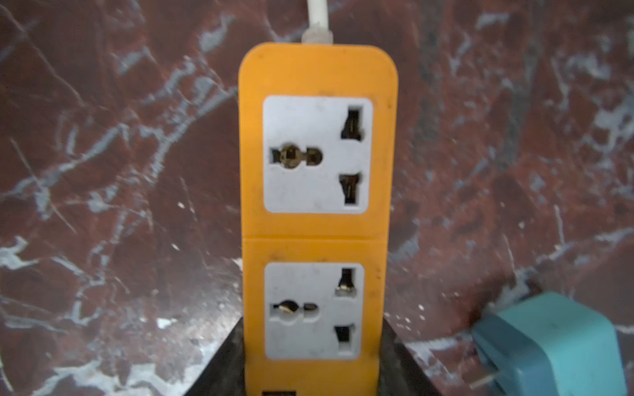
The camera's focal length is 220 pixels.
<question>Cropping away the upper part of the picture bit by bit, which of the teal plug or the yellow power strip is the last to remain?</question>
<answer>the teal plug</answer>
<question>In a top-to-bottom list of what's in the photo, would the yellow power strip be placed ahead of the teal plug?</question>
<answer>yes</answer>
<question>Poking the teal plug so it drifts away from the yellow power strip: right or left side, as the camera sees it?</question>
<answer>left</answer>
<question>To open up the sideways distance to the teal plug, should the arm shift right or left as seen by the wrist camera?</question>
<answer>left</answer>
